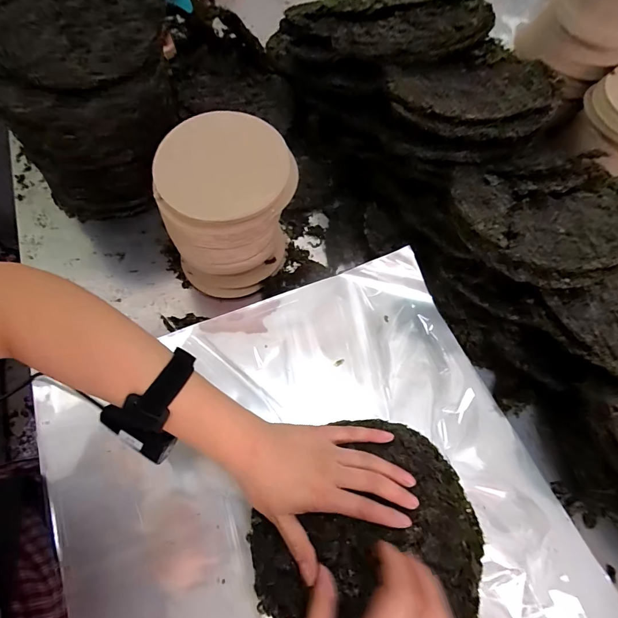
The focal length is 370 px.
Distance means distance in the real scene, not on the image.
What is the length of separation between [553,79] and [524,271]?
9.67 inches

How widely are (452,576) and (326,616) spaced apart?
113mm

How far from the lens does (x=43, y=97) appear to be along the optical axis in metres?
0.396

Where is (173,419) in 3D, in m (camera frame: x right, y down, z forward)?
(-0.113, 0.092, 0.284)

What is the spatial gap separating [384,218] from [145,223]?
0.347 meters

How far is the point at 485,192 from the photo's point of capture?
44.1 cm

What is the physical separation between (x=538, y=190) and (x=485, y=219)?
7.8 centimetres

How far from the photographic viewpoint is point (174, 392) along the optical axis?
0.934ft

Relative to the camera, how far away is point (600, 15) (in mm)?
497

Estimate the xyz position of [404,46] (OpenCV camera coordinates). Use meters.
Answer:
(0.104, -0.299, 0.470)

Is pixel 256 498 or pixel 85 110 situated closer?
pixel 256 498

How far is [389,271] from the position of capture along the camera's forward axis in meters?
0.506

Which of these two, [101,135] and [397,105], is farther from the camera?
[397,105]

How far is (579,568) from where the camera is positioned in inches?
14.93

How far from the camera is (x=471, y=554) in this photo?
306 mm

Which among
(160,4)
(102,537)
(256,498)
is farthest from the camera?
(160,4)

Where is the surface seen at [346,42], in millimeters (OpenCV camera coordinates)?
(42, -340, 520)

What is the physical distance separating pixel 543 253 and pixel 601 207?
88mm

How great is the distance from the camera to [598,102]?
524 millimetres

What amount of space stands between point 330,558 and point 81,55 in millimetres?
569

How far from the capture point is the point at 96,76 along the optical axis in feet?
1.326

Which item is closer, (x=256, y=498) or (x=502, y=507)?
(x=256, y=498)

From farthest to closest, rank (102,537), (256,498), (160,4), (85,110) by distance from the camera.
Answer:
(160,4)
(85,110)
(102,537)
(256,498)
